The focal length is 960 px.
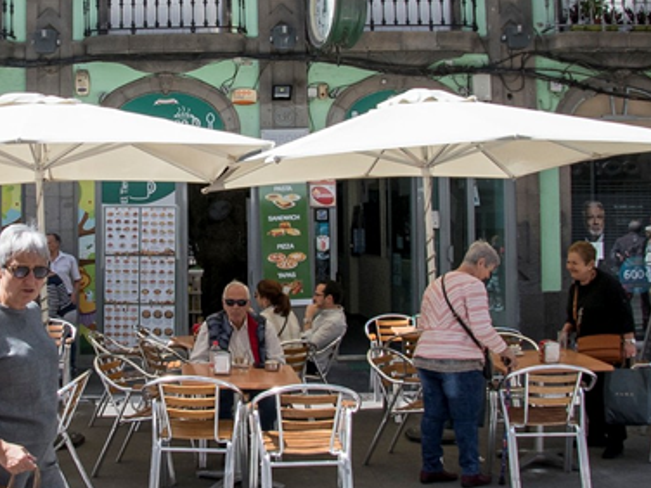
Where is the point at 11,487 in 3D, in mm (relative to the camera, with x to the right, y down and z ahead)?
(-1077, 835, 3290)

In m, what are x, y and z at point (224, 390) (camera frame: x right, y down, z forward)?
(-0.67, 0.97, 6.39)

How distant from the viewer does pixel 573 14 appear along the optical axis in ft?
43.2

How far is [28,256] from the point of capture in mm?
3514

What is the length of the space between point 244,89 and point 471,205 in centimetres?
350

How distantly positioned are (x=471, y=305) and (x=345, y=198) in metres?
8.94

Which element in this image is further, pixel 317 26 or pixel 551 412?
pixel 317 26

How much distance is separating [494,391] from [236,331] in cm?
187

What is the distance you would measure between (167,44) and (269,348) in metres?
6.97

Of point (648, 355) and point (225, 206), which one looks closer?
point (648, 355)

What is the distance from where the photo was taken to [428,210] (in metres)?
8.02

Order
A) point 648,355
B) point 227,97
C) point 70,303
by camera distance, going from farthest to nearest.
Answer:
point 227,97, point 70,303, point 648,355

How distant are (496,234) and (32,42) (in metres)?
6.78

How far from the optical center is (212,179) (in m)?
8.61

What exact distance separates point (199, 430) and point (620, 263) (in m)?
8.72

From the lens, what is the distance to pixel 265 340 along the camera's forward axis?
691 centimetres

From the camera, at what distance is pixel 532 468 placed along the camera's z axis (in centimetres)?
675

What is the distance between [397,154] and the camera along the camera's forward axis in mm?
7964

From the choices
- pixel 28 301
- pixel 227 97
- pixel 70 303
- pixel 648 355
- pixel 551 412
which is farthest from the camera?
pixel 227 97

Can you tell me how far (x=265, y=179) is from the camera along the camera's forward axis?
8345 mm

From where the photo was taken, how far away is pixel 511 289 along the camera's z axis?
13070 mm

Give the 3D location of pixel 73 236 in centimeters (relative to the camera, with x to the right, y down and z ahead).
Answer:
(-331, -10, 1271)
